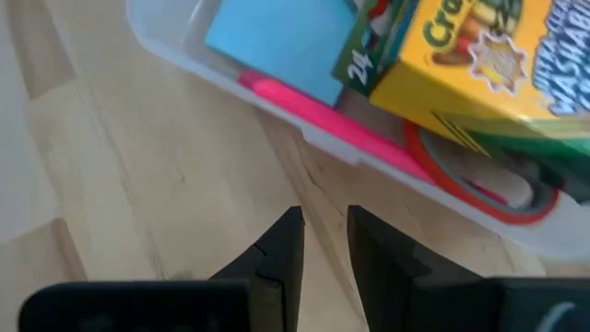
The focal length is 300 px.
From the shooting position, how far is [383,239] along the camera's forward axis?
0.254ft

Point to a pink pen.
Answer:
[341,120]

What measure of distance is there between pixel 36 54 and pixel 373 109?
192 mm

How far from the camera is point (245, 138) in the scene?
0.156 meters

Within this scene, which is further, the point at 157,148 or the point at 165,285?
the point at 157,148

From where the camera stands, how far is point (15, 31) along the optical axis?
0.565 feet

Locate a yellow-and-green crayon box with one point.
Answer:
(479, 60)

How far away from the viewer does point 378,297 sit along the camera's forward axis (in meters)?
0.076

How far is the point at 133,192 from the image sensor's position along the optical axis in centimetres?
16.0

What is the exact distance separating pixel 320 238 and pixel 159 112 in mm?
109

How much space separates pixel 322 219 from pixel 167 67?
116 mm

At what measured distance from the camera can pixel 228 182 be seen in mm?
156

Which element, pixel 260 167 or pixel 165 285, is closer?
pixel 165 285

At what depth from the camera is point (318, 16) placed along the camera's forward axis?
14.4cm

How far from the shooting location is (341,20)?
0.143 meters

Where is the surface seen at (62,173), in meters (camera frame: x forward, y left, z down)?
(0.165, 0.132, 0.004)

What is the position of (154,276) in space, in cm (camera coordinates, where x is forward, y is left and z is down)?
(15.8, 7.7, 5.8)

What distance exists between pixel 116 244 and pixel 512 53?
0.193 meters

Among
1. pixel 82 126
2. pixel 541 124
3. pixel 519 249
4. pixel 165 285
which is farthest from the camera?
pixel 82 126
